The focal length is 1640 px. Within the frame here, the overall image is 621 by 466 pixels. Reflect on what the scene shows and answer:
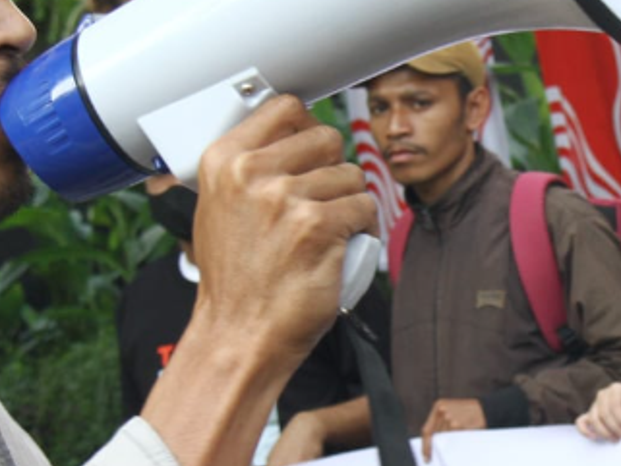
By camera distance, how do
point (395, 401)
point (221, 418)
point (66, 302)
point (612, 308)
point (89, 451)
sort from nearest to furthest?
1. point (221, 418)
2. point (395, 401)
3. point (612, 308)
4. point (89, 451)
5. point (66, 302)

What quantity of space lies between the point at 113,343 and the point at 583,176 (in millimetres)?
3639

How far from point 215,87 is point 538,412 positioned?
1.96 metres

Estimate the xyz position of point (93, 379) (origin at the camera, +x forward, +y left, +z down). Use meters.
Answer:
(7.76, 1.01, 0.69)

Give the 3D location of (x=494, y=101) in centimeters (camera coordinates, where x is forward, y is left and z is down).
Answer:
(461, -52, -37)

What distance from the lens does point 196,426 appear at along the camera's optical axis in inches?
41.7

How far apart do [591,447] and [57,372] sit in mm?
5356

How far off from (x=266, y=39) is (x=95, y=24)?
0.54ft

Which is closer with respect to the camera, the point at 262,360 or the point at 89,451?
the point at 262,360

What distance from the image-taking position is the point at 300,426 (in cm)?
321

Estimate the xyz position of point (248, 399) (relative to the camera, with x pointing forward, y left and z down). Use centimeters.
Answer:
(108, 4, 11)

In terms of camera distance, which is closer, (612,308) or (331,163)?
(331,163)

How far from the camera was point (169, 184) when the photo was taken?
300 centimetres

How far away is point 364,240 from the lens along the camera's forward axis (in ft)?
3.85

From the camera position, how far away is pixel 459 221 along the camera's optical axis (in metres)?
3.40

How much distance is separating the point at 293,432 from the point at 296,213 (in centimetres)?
213

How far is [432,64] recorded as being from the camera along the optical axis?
3441 millimetres

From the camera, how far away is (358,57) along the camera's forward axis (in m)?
1.25

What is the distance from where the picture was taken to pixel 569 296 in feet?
10.5

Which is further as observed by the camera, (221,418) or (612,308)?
(612,308)

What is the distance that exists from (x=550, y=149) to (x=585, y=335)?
304 centimetres

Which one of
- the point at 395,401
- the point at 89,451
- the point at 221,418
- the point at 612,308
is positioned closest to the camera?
the point at 221,418

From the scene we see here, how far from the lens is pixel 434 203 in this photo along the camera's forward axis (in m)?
3.45
